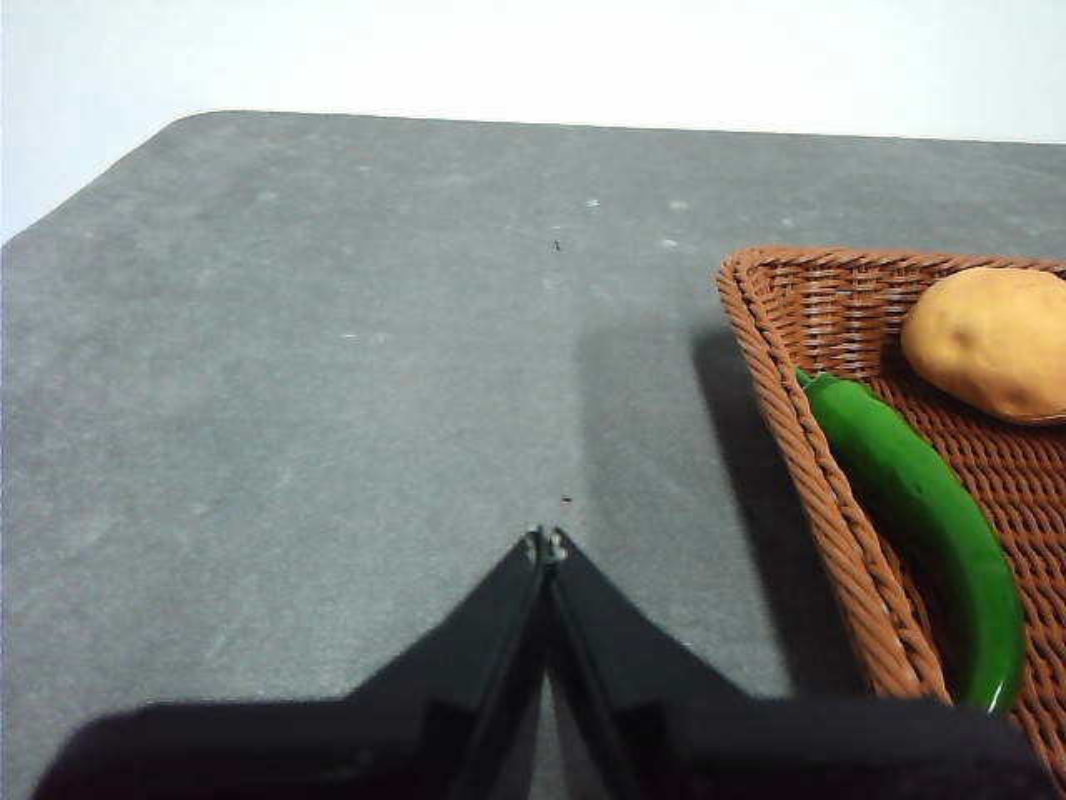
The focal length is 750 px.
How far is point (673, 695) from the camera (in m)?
0.078
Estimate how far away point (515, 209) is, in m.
0.551
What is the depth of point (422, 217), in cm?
52.8
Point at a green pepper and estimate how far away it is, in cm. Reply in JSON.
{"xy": [926, 509], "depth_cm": 25.5}
